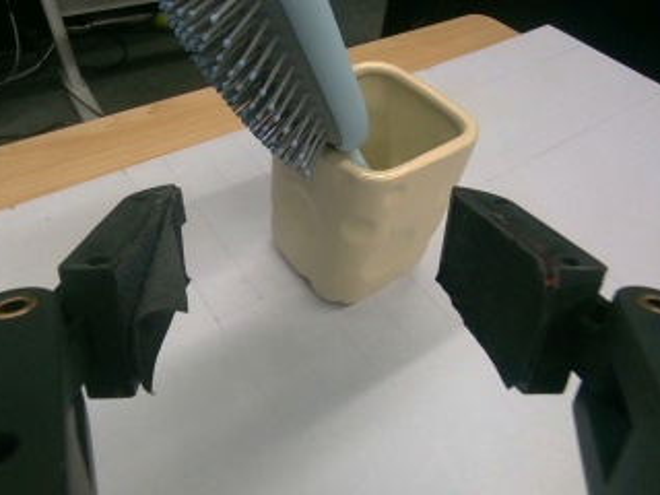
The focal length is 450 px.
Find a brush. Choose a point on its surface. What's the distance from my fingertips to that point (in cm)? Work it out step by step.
Where the fingertips would meet: at (311, 228), depth: about 10.8 cm
Brush: at (265, 46), depth: about 14.2 cm
Ahead = object depth - fingertip depth = 14.2 - 10.8 = 3.4 cm
Right of the fingertips: about -1.3 cm
Down from the fingertips: about -6.0 cm
Straight-line distance = sqrt(ahead^2 + right^2 + down^2) = sqrt(3.4^2 + (-1.3)^2 + (-6.0)^2) = 7.0 cm
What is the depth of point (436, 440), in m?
0.23
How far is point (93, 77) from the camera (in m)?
1.60
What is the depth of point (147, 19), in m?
1.82
